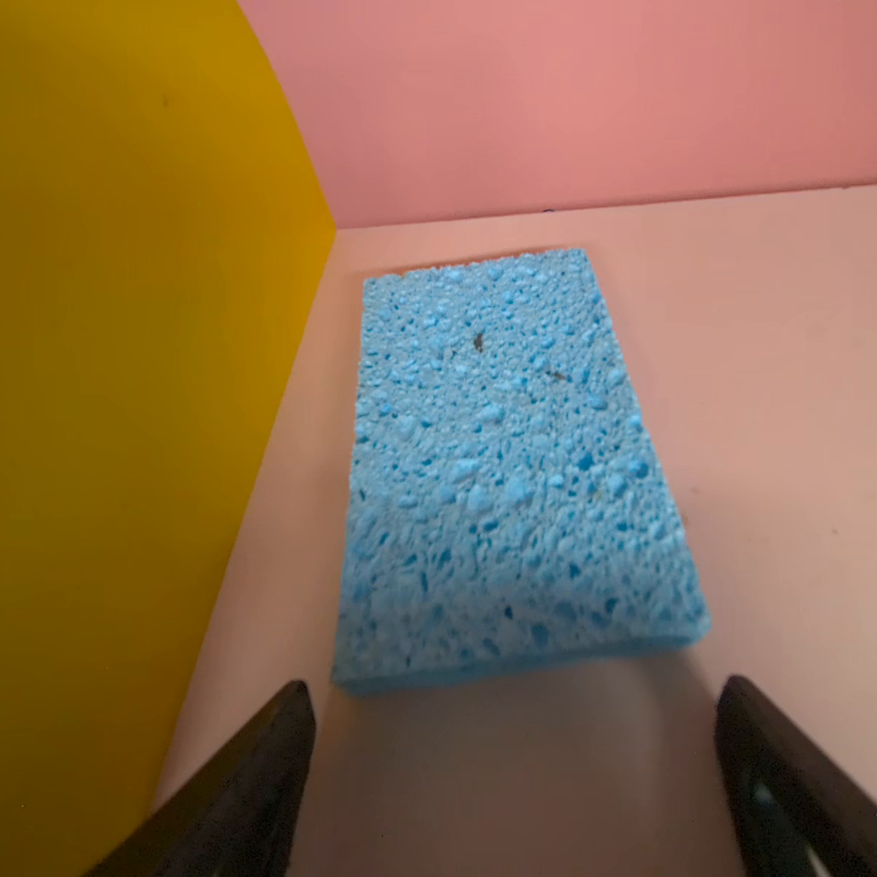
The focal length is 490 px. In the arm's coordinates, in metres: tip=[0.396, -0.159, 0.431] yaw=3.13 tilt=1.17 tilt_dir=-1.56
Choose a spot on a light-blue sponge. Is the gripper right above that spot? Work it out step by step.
Light-blue sponge: at (517, 555)
Where the gripper would land: (509, 718)
Gap right in the image ≈ 0.003 m
Gap up in the image ≈ 0.026 m
Image right, in the arm's axes = (cos(yaw), sin(yaw)) = (cos(3.13), sin(3.13)) = (-1.000, 0.012)
Image up, in the arm's axes = (-sin(yaw), cos(yaw)) = (-0.012, -1.000)
Move = gap right × image right + gap up × image up = 0.003 × (-1.000, 0.012) + 0.026 × (-0.012, -1.000) = (-0.003, -0.026) m
New position = tip + move = (0.396, -0.159) + (-0.003, -0.026) = (0.393, -0.185) m
Distance to move = √((-0.003)² + (-0.026)²) = 0.026 m
Lined up (within 0.02 m)? 0.026 ≥ 0.02, so no
